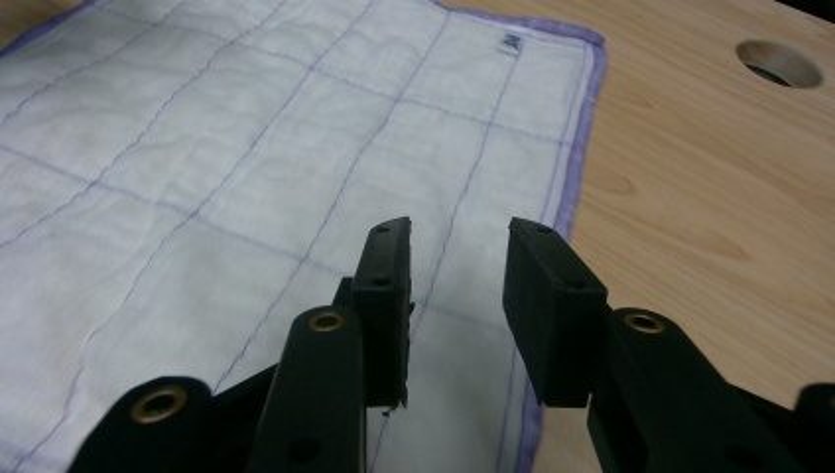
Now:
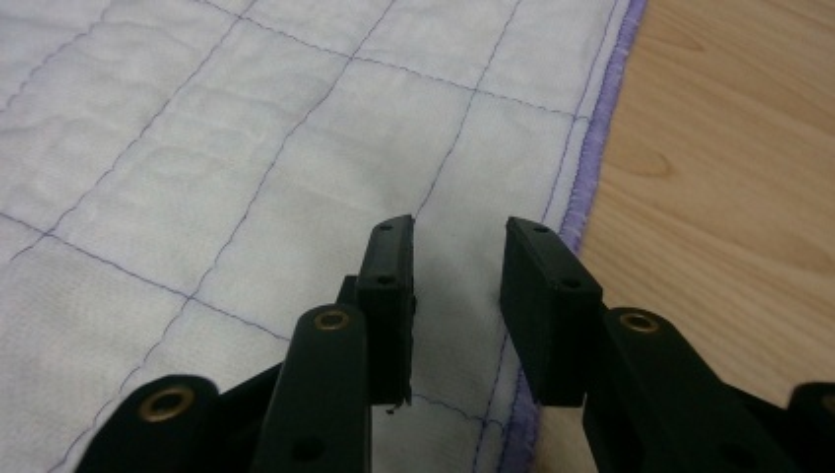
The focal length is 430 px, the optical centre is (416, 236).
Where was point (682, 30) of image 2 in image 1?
[633, 86]
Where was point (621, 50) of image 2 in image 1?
[590, 98]
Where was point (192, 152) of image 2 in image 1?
[291, 161]
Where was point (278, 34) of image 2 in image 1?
[343, 81]
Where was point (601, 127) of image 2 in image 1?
[580, 150]
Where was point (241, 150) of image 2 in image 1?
[327, 161]
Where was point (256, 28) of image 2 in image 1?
[326, 76]
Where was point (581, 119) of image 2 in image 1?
[566, 144]
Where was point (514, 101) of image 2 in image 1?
[518, 131]
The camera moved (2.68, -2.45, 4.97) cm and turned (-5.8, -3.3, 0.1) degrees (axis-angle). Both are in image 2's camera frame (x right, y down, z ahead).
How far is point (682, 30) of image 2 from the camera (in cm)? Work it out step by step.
Match in image 1: (633, 86)
Lens distortion: small
Corrected for the turn = (633, 86) rotated by (5.8, 3.3, -0.1) degrees = (675, 29)
Shift in x = 675 - 682 = -7 px, too small to triangulate
Estimated depth ≈ 16.9 cm
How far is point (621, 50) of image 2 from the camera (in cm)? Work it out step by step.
Match in image 1: (590, 98)
Lens distortion: small
Corrected for the turn = (590, 98) rotated by (5.8, 3.3, -0.1) degrees = (627, 43)
Shift in y = 43 - 50 = -7 px, too small to triangulate
Estimated depth ≈ 16.2 cm
